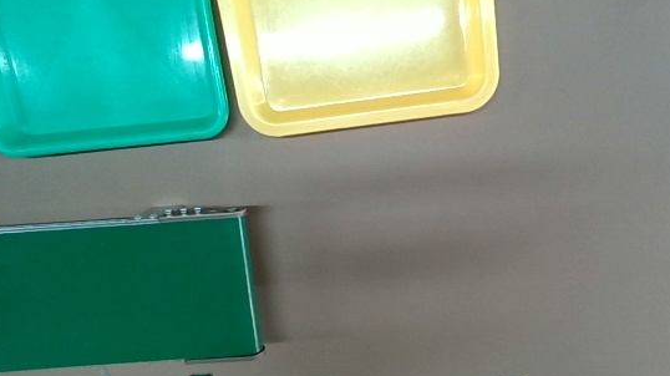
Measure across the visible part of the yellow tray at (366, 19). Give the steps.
True size ≈ 26.7 cm
Edges: (222, 27), (495, 5)
Apparent size = √((495 − 222)² + (27 − 5)²) = 274 px
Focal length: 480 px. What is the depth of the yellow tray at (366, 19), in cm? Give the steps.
Depth = focal length × true size ÷ apparent size = 480 × 26.7 ÷ 274 = 46.8 cm
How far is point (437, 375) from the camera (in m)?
0.594
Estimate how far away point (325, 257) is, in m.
0.553
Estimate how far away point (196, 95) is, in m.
0.505
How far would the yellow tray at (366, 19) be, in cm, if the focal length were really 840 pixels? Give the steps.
Depth = focal length × true size ÷ apparent size = 840 × 26.7 ÷ 274 = 81.9 cm
